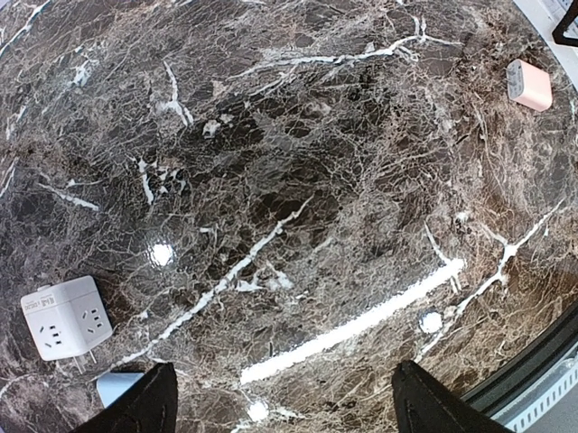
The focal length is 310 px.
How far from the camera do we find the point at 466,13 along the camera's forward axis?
23.7 centimetres

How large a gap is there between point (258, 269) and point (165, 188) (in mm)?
100

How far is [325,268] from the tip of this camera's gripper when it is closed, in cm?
15.0

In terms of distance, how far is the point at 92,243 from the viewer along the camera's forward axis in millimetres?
242

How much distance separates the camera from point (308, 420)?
0.238 meters

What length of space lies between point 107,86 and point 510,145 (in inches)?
15.31

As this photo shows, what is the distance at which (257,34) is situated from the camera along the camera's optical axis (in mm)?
240

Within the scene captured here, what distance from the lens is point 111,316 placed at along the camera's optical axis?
0.241 metres

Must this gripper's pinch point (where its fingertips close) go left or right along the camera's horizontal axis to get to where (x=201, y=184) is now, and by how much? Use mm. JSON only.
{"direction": "left", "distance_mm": 66}

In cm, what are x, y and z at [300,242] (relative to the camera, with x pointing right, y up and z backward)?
(1.4, -1.9, -23.9)

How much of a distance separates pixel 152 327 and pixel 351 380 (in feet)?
0.585

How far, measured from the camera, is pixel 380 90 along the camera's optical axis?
23.8 centimetres

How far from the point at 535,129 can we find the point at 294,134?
0.828ft

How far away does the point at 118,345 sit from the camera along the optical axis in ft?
0.790

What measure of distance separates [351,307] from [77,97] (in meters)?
0.319

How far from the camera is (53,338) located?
184 mm

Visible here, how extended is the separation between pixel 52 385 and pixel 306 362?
28.3cm

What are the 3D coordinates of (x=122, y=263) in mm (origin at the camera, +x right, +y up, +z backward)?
(-137, -40, -241)

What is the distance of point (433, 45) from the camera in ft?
0.780

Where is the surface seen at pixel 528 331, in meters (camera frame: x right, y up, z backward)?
(0.257, -0.118, -0.235)

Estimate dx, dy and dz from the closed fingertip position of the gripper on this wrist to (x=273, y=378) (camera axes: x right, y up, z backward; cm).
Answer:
(-1.0, -8.2, -14.6)

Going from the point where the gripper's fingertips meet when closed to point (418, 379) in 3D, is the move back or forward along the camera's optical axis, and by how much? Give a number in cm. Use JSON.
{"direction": "back", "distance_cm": 1.8}
